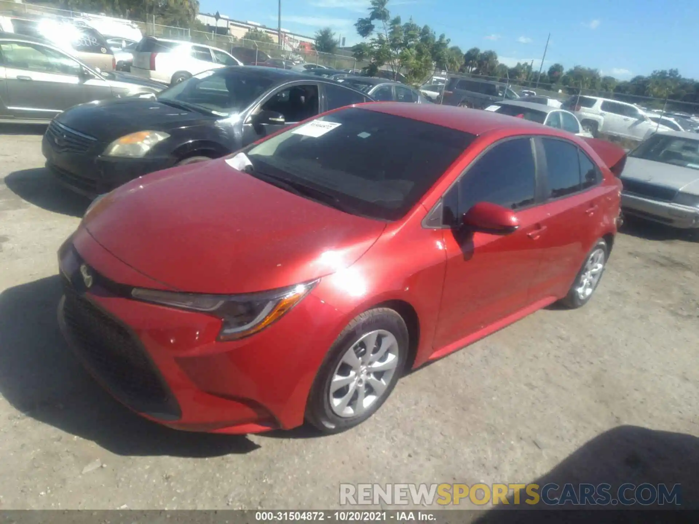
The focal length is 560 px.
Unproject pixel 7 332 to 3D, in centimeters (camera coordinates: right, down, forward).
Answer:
(-209, 43, 345)

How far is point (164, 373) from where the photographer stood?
2463 mm

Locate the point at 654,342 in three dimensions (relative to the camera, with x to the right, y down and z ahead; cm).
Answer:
(267, 70, 495)

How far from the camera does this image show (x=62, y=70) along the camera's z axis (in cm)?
870

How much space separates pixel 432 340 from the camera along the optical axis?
3.39 metres

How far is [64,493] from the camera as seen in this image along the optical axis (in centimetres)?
245

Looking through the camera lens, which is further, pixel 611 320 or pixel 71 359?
pixel 611 320

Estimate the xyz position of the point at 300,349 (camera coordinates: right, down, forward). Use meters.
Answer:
(-0.22, 0.40, 2.57)

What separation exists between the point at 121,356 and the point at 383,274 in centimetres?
130

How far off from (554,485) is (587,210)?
2.33 meters

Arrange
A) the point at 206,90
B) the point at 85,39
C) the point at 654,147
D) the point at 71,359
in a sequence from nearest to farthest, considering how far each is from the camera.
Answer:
1. the point at 71,359
2. the point at 206,90
3. the point at 654,147
4. the point at 85,39

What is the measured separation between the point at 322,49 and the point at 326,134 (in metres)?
50.4

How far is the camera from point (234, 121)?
5.79m

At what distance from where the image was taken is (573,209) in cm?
432

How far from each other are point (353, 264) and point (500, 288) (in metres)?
1.43

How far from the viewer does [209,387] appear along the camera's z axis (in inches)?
98.0

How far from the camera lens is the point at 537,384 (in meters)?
3.99

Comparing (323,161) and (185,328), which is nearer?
(185,328)

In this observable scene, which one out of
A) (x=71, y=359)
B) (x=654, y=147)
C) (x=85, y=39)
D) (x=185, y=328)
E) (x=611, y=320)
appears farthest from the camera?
(x=85, y=39)

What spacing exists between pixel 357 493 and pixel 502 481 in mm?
816

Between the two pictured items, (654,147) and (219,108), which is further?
(654,147)

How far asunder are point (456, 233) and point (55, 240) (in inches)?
136

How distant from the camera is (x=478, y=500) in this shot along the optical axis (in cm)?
287
